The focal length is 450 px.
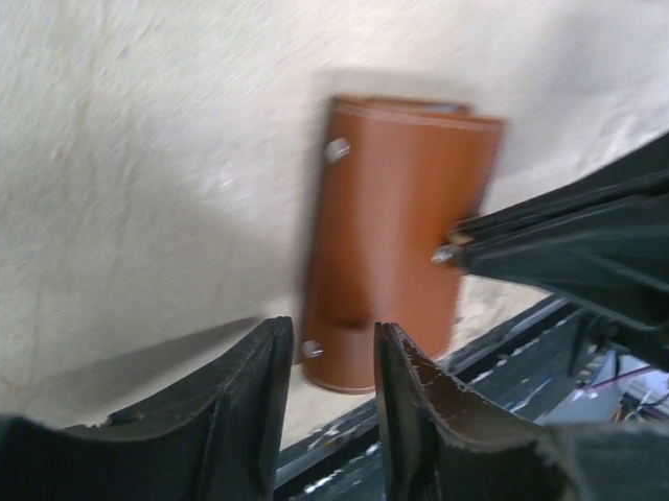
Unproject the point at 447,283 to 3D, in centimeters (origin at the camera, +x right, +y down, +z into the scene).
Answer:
(4.5, 1.3, 17.7)

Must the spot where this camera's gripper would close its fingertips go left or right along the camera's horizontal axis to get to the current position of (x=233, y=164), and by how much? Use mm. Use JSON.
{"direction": "left", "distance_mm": 27}

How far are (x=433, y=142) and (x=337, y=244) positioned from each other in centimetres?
4.5

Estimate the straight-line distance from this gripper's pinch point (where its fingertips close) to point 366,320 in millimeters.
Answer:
17

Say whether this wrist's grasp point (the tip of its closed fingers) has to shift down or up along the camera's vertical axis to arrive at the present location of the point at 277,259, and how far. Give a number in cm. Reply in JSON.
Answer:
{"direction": "up", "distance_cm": 2.3}

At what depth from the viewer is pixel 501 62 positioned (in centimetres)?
18.3

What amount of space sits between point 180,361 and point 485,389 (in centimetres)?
24.2

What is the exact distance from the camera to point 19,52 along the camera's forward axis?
8.9 centimetres

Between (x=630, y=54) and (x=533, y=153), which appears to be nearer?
(x=533, y=153)

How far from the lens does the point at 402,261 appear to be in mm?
156

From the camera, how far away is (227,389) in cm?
8.5

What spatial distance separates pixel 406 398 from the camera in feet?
0.274

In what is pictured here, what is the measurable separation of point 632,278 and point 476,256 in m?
0.058

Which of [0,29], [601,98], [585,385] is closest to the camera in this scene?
[0,29]

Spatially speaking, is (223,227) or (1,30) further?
(223,227)

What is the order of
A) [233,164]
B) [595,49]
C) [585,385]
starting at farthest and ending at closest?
[585,385]
[595,49]
[233,164]

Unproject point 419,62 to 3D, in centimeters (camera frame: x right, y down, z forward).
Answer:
(3.0, -6.5, 15.5)

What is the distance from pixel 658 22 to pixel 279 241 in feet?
0.922

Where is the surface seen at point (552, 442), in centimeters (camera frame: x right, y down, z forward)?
(1.6, 1.4, 3.1)

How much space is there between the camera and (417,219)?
0.151 m

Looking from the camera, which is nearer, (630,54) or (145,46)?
(145,46)

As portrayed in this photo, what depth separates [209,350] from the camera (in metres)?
0.148

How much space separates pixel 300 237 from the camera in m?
0.153

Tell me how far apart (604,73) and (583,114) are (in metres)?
0.025

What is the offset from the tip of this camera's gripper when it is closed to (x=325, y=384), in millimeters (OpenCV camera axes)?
(-3, 25, 22)

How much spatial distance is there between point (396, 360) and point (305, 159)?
2.75 inches

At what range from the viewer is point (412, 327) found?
0.569ft
